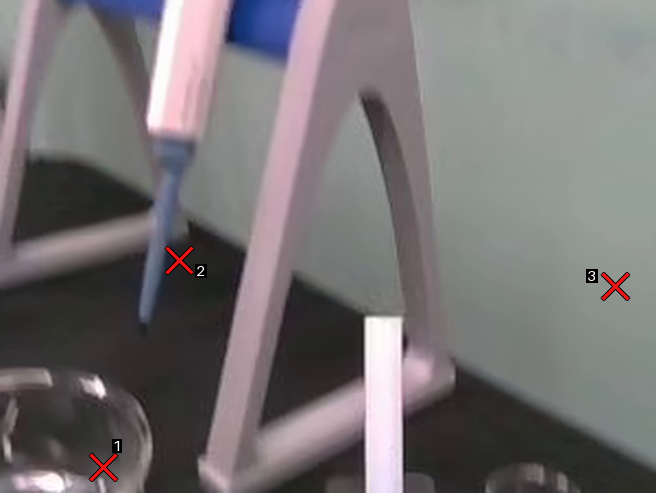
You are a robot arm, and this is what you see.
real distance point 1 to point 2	0.36m
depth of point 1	0.31m
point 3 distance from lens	0.75m
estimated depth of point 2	0.66m
